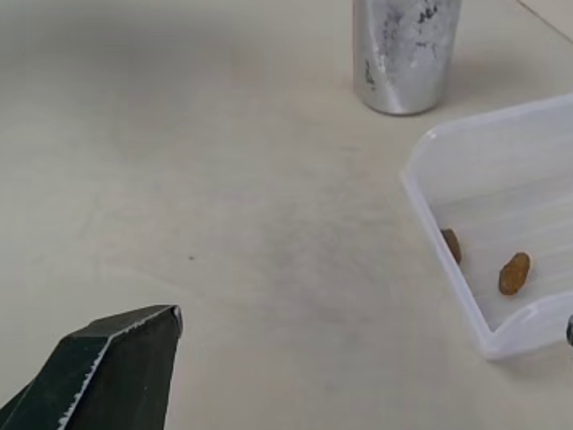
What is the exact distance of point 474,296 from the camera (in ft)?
0.929

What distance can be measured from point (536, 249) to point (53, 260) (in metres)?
0.238

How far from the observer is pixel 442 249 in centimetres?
28.9

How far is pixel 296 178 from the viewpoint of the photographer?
1.120 ft

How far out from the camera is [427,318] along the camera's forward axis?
0.278 m

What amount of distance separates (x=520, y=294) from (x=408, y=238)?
61 millimetres

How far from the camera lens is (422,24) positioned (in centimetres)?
33.3

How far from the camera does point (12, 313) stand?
0.992 ft

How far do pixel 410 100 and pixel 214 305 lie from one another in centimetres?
16.2

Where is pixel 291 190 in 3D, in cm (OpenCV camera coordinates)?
(0.2, -1.3, 33.6)

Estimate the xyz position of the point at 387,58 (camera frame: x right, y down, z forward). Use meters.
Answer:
(0.055, -0.086, 0.351)

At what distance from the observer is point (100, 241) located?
1.068ft

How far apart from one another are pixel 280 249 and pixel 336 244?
2.8 cm

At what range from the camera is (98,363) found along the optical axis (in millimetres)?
71

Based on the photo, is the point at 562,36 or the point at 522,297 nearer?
the point at 522,297

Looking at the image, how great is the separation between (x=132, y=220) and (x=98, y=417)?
0.271 m

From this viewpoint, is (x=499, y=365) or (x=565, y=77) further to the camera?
(x=565, y=77)

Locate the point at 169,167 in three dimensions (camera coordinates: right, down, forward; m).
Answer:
(-0.065, -0.025, 0.354)

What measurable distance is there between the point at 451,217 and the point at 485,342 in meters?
0.074

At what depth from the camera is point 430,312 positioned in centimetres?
28.0
